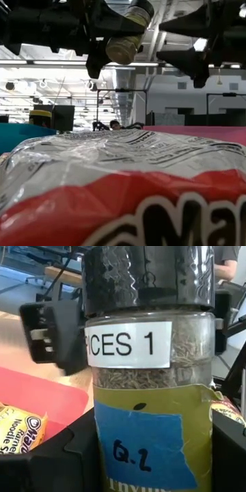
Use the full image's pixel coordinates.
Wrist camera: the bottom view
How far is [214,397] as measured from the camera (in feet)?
0.22

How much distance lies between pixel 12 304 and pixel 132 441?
347.8 centimetres

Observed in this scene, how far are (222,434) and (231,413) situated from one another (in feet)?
1.39

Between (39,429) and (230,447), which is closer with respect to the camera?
(230,447)

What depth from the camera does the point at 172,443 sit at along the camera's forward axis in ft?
0.21

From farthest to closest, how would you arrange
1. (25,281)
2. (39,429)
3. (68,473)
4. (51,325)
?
(25,281), (39,429), (51,325), (68,473)

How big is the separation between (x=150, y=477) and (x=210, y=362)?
40 millimetres

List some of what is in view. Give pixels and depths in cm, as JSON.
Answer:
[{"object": "spice jar", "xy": [146, 376], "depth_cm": 6.2}]

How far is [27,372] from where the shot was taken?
0.40 metres

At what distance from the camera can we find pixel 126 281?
6.2 cm

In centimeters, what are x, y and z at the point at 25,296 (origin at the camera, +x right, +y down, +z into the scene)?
(-155.3, -116.3, 358.6)

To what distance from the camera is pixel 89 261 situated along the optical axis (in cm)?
6.7

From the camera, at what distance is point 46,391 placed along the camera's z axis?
33.0cm

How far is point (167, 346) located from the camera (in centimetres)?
6.0

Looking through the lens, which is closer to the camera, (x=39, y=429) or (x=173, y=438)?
(x=173, y=438)

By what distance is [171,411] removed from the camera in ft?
0.20

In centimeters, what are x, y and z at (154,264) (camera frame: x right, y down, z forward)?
(0.9, -2.8, 6.0)
